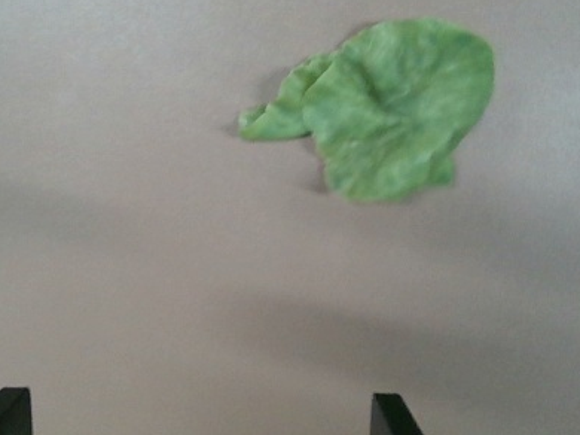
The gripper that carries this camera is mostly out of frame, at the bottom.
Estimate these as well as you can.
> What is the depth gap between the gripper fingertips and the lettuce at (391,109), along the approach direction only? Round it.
Around 17 centimetres.
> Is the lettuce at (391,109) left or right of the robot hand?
Right.
